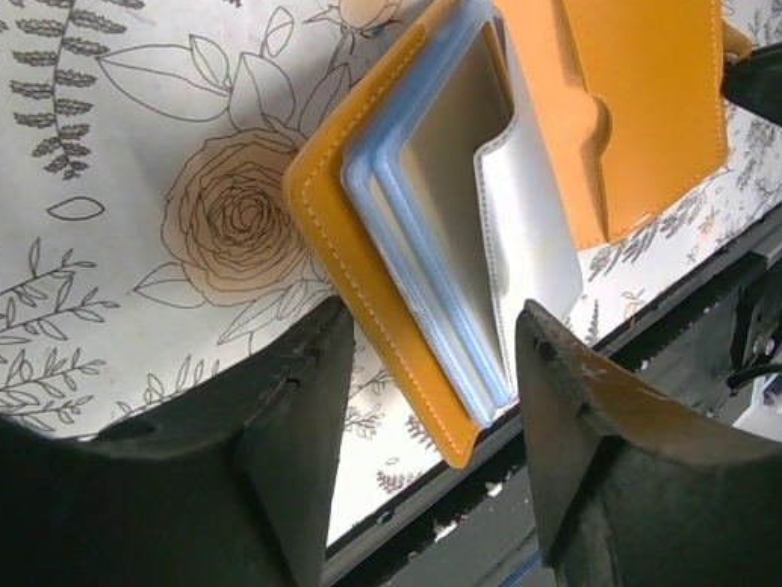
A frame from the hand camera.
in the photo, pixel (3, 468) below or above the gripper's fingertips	below
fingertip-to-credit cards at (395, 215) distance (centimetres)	2.9
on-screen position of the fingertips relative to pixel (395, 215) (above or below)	below
